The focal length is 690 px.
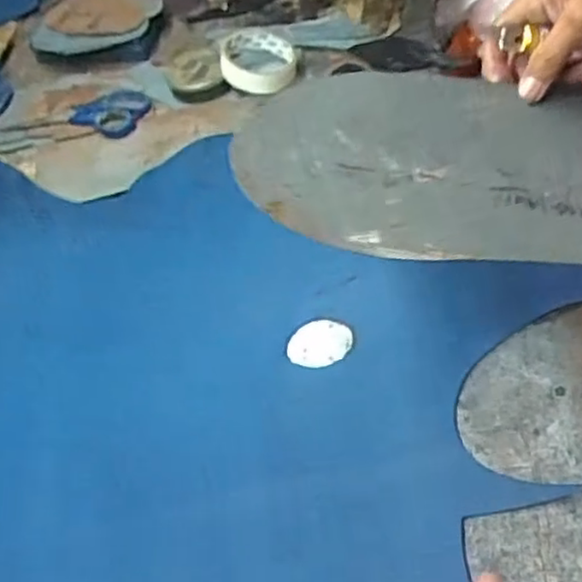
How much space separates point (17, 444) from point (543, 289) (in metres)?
0.433

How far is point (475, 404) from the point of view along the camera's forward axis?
19.27 inches

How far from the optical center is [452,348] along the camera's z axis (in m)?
0.521

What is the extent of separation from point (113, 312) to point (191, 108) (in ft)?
0.956

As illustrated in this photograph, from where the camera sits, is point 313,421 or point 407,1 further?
point 407,1

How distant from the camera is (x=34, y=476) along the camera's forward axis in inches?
21.19

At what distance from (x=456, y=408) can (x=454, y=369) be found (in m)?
0.034

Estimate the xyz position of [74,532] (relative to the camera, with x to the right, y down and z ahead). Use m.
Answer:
(-0.157, 0.176, 0.504)

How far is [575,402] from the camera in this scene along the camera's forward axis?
47.1 cm

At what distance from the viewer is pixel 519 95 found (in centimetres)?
48.4

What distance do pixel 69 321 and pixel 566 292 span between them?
1.370ft

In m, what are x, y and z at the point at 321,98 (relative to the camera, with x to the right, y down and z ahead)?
(0.020, -0.121, 0.437)

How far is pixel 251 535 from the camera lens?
47.3 cm

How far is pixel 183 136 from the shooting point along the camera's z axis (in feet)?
2.524

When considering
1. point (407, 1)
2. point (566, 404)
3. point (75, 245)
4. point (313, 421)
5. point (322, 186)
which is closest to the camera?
point (322, 186)

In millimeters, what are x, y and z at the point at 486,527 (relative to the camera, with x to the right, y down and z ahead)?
(129, 156, 438)

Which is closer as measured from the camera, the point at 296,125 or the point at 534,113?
the point at 296,125

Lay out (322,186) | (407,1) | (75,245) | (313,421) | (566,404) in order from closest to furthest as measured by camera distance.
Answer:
(322,186) → (566,404) → (313,421) → (75,245) → (407,1)

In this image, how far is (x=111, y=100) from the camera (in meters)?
0.826

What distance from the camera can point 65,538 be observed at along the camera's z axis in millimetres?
502

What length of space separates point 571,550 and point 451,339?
0.174m

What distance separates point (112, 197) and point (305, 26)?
38.3 cm
